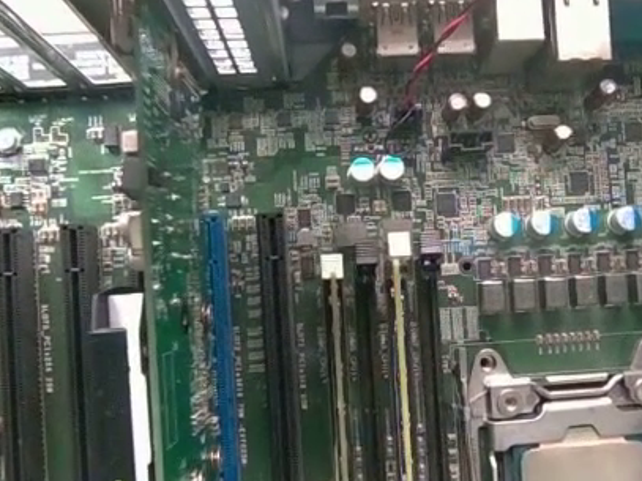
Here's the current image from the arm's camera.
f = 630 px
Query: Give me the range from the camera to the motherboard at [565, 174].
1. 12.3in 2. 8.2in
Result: 2
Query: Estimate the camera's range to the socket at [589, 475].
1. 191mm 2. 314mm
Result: 1
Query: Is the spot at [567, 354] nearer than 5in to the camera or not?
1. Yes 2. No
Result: 2
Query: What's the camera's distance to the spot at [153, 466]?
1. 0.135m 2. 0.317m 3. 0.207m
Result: 1
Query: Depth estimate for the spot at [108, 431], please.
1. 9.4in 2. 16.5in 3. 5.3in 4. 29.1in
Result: 3
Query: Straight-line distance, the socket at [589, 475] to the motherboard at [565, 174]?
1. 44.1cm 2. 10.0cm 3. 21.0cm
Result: 2
